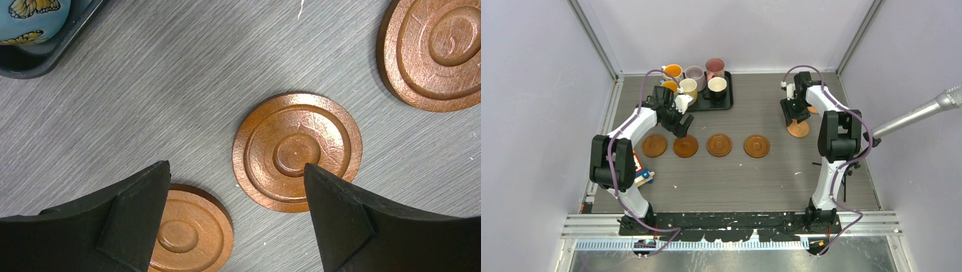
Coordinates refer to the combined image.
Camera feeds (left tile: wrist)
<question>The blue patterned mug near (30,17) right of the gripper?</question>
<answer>Nope</answer>
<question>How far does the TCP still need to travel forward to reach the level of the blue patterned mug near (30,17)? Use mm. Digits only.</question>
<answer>68</answer>
